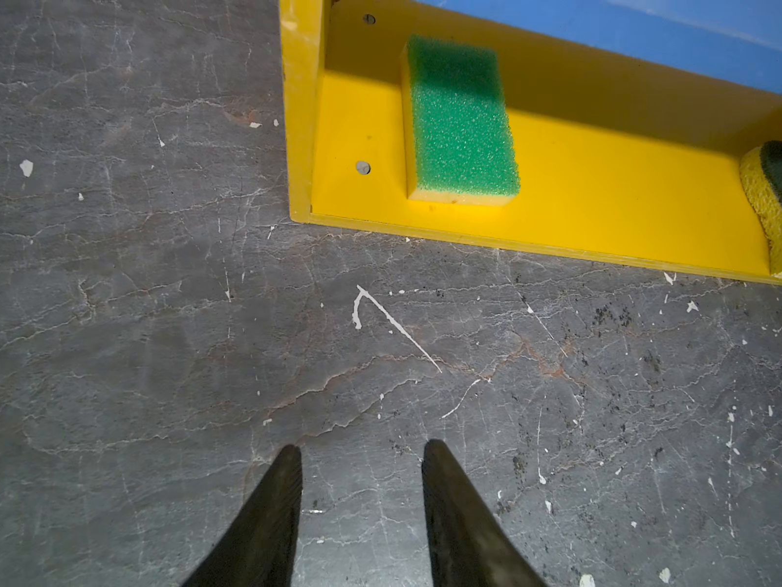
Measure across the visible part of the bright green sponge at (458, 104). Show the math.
Physical size ≈ 11.4 cm
Edges: (455, 42), (465, 204)
Size in the image = sqrt((465 - 455)^2 + (204 - 42)^2) = 162 px
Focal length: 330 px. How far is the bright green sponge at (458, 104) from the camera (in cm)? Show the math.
Depth = focal length * physical size / size in the image = 330 * 11.4 / 162 = 23.2 cm
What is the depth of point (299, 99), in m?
0.121
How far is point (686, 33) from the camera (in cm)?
9.6
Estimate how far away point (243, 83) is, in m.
0.233
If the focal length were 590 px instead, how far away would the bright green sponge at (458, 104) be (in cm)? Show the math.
Depth = focal length * physical size / size in the image = 590 * 11.4 / 162 = 41.5 cm
